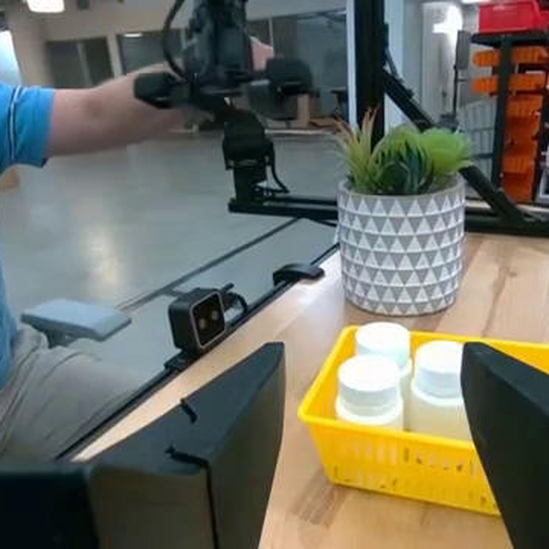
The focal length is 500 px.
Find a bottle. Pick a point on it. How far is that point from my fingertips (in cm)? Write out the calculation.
Where the fingertips would meet: pixel (372, 361), depth: about 10.9 cm
Bottle: pixel (368, 401), depth: about 27.9 cm
Forward = object depth - fingertip depth = 27.9 - 10.9 = 17.0 cm
Right of the fingertips: about 1.4 cm
Down from the fingertips: about 5.1 cm
Total distance = sqrt(forward^2 + right^2 + down^2) = sqrt(17.0^2 + 1.4^2 + 5.1^2) = 17.8 cm
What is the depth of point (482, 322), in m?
0.48
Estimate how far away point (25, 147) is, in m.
0.54
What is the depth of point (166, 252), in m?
2.87
